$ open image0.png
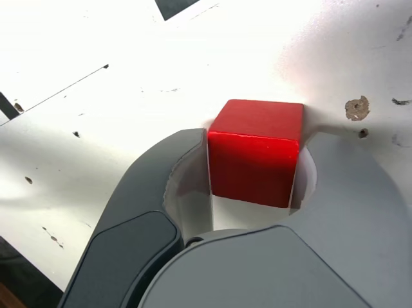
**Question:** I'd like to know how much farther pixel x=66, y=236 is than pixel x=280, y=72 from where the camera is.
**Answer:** approximately 20.9 cm

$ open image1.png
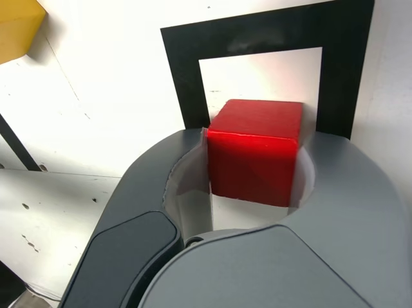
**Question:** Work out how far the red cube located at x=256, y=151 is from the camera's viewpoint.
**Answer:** approximately 11.2 cm

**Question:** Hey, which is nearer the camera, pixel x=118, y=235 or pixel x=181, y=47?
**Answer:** pixel x=118, y=235

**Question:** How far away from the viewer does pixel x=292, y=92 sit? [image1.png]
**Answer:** approximately 13.2 cm

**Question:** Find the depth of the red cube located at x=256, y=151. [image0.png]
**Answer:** approximately 10.9 cm

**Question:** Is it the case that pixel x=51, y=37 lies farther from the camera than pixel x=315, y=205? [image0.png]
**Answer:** yes

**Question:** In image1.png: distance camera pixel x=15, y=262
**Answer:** approximately 46.8 cm

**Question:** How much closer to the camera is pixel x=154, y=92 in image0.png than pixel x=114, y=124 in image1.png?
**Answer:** 2.4 cm

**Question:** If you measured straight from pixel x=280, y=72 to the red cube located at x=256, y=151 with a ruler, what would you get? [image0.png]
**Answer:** approximately 4.6 cm

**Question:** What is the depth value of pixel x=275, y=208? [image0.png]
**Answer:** approximately 17.9 cm

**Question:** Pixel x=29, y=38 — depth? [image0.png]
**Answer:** approximately 16.8 cm

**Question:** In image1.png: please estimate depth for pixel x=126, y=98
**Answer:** approximately 16.5 cm

